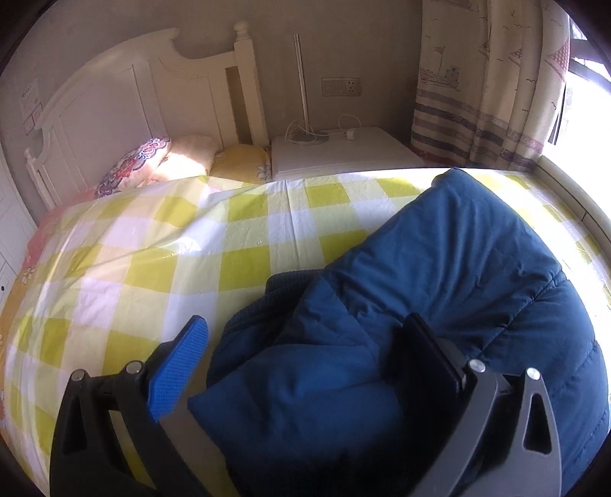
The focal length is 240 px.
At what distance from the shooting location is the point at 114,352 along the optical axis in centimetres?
14.5

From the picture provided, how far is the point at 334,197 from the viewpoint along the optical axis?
0.32 meters

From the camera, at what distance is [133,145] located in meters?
0.79

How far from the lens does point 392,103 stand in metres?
0.88

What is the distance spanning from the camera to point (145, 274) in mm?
215

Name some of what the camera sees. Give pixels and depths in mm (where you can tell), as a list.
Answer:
- headboard (114, 95)
- bed (152, 260): 229 mm
- jacket (438, 290)

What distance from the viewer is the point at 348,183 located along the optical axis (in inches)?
13.55

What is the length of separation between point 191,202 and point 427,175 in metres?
0.39

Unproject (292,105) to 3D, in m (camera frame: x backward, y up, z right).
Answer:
(-0.855, 0.614, -0.054)

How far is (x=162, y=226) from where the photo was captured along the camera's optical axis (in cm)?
26.7

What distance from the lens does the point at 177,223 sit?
28.3cm

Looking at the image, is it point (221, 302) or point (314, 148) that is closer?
point (221, 302)

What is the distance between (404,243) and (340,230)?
6.05 inches

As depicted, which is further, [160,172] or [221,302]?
[160,172]

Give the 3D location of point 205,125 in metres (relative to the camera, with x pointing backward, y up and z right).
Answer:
(-0.826, 0.529, -0.421)

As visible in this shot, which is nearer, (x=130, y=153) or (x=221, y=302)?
(x=221, y=302)

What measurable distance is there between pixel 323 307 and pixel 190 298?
17.1 centimetres

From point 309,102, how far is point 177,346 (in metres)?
1.04
